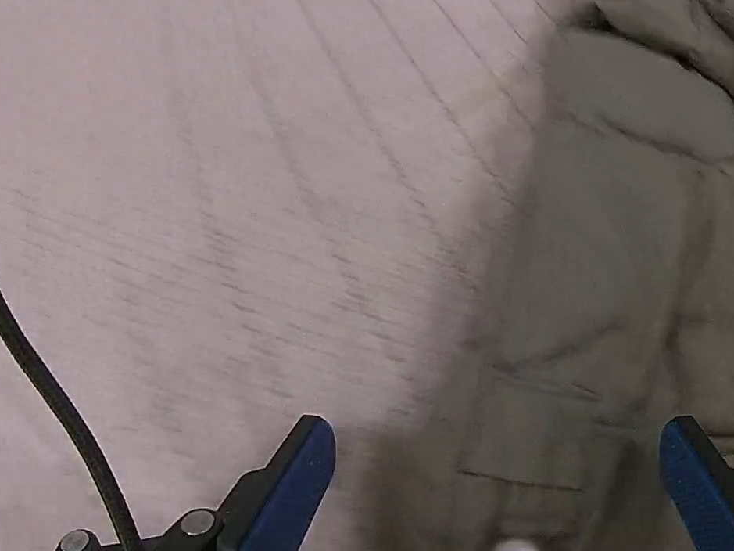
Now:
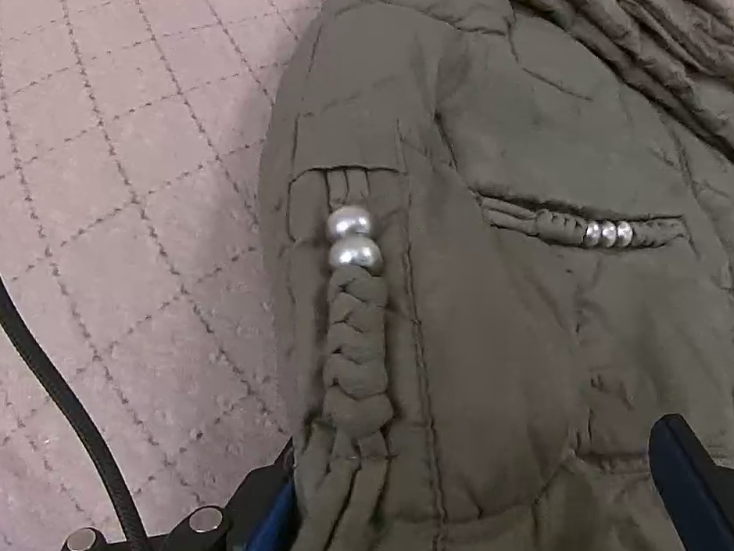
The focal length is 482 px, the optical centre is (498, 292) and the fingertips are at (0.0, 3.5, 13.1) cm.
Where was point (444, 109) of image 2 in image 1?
[682, 318]
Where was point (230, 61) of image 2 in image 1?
[418, 235]
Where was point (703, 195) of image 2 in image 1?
out of view
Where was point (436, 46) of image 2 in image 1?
[679, 208]
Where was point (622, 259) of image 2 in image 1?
out of view
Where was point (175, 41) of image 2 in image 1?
[340, 207]
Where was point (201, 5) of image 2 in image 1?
[367, 139]
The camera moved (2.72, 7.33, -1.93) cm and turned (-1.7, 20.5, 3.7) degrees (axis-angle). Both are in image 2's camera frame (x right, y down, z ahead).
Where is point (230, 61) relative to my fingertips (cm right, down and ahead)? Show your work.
Same point in image 1: (418, 235)
Lens distortion: too large to triangulate
Estimated depth ~ 15.7 cm
Right of the camera ~ -10.9 cm
Down from the camera ~ -9.4 cm
From the fingertips = (right, down, depth) - fingertips = (-10.9, -9.4, 15.7) - (0.0, 3.5, 13.1) = (-10.9, -12.9, 2.6) cm
If I closed now, would that point be between the fingertips? no
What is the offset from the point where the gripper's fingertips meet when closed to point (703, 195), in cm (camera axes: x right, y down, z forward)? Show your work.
Same point in image 1: out of view, so can't triangulate
Estimated depth ~ 30.6 cm
Right of the camera ~ 14.1 cm
Down from the camera ~ -6.7 cm
From the fingertips = (right, down, depth) - fingertips = (14.1, -6.7, 30.6) - (0.0, 3.5, 13.1) = (14.1, -10.2, 17.5) cm
If I closed now, would that point be between the fingertips? no
